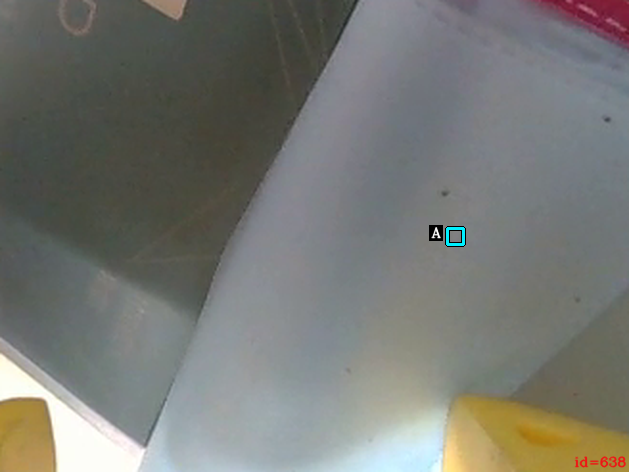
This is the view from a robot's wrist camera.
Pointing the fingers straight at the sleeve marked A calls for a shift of 2 centimeters to the right and 3 centimeters up.
